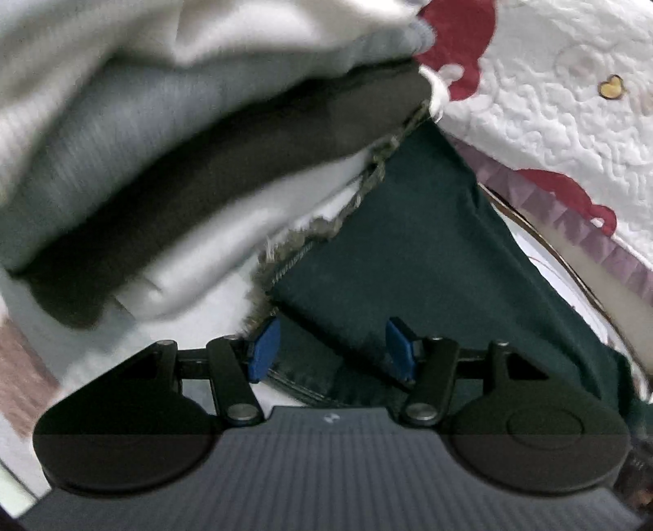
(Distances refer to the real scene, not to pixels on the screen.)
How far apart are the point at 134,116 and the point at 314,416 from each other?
10.2 cm

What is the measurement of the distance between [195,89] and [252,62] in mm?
28

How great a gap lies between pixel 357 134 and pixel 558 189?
315 millimetres

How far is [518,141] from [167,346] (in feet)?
1.36

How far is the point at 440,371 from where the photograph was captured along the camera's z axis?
3.06 inches

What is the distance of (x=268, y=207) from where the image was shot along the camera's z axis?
0.18 meters

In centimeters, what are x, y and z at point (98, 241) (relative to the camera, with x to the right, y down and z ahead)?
(-9.3, -0.6, 9.7)

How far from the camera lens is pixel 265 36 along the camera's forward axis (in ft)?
0.30

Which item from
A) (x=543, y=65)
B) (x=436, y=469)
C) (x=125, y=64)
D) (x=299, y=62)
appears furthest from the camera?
(x=543, y=65)

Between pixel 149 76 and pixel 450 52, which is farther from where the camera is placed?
pixel 450 52

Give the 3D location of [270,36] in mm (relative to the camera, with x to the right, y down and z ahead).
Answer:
(-22, -82, 92)

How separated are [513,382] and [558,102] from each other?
37.6cm

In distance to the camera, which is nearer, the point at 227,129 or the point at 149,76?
the point at 149,76

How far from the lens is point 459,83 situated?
31.9 centimetres

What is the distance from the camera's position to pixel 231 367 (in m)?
0.08

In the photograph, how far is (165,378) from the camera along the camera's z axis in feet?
0.23

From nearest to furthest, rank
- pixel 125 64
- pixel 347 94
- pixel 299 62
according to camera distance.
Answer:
pixel 125 64, pixel 299 62, pixel 347 94

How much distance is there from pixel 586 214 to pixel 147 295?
1.641 feet

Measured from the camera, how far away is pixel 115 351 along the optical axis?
0.14 meters

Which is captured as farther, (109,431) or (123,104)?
(123,104)

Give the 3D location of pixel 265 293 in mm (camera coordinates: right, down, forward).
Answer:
(-40, 23, 183)

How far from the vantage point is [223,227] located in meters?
0.16

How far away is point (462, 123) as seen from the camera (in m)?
0.34
